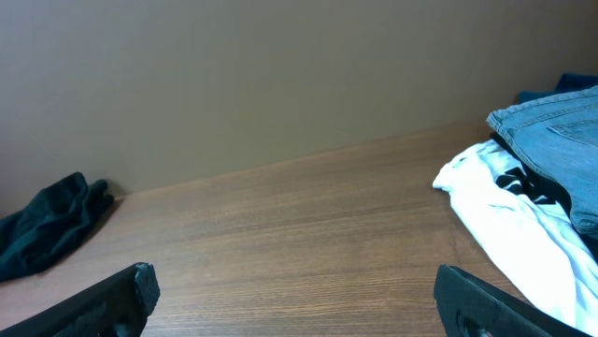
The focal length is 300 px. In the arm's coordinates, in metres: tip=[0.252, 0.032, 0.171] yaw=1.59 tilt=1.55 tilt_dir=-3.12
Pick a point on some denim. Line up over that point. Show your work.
Denim: at (547, 126)
Going straight down, the gripper lands: below the picture
Gap right in the picture ~ 0.295 m
Gap up in the picture ~ 0.302 m
Picture right, in the arm's axes = (cos(yaw), sin(yaw)) = (cos(1.59), sin(1.59)) = (-0.019, 1.000)
Picture up, in the arm's axes = (-sin(yaw), cos(yaw)) = (-1.000, -0.019)
Move = gap right * picture right + gap up * picture up = 0.295 * (-0.019, 1.000) + 0.302 * (-1.000, -0.019) = (-0.308, 0.289) m
New position = tip + move = (0.252, 0.032) + (-0.308, 0.289) = (-0.056, 0.321) m
Distance to move = sqrt((-0.308)**2 + 0.289**2) = 0.422 m
Lined up already (within 0.02 m)? 0.422 >= 0.02, so no
